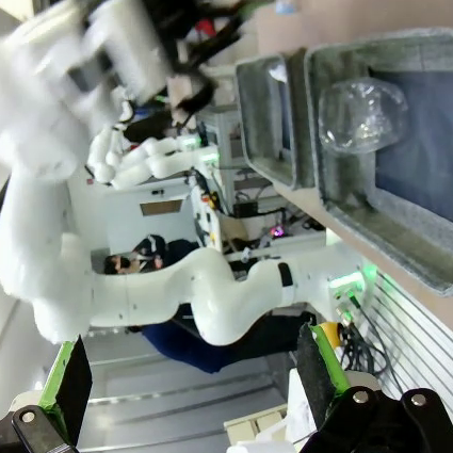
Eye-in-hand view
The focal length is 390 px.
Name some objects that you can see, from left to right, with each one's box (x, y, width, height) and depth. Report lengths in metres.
- gray fabric bin: [236, 49, 78, 140], 0.812 m
- clear plastic package: [319, 78, 89, 75], 0.409 m

